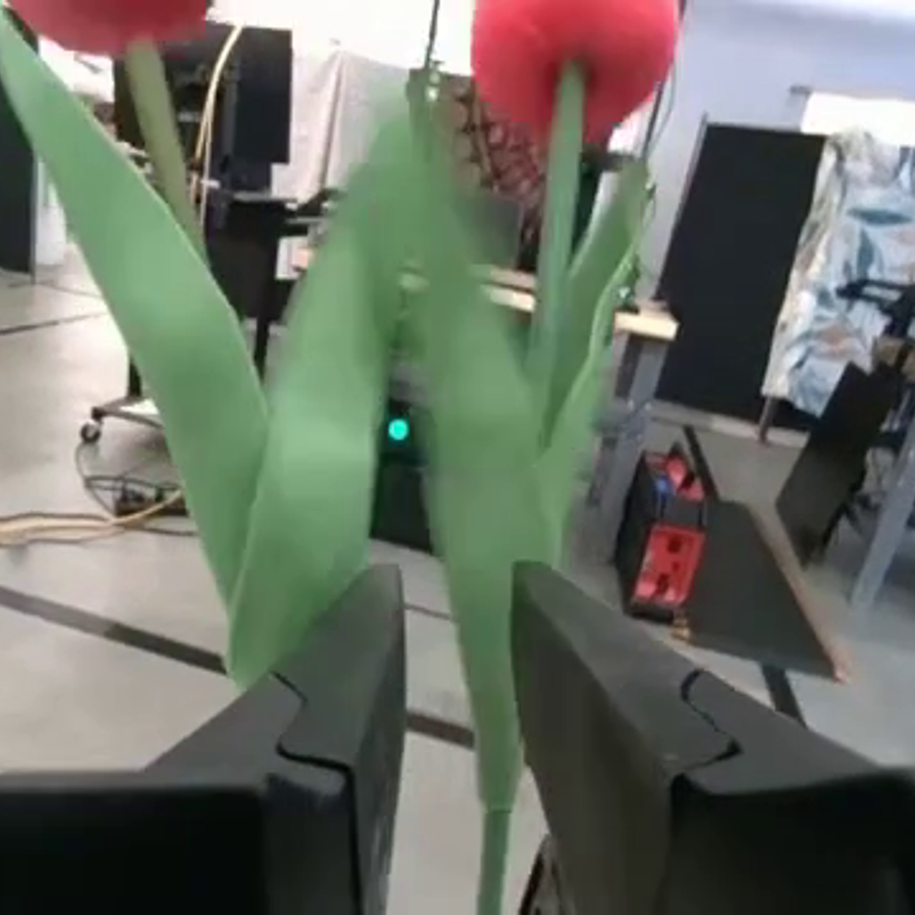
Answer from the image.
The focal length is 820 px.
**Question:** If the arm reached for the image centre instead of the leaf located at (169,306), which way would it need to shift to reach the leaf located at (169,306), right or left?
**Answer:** left

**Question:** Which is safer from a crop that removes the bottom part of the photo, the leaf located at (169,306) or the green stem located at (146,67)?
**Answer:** the green stem

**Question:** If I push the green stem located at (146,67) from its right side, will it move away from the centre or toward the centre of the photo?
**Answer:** away from the centre

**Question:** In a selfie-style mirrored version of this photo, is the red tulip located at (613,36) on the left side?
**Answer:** yes

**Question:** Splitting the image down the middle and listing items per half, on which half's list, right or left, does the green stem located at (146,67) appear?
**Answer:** left

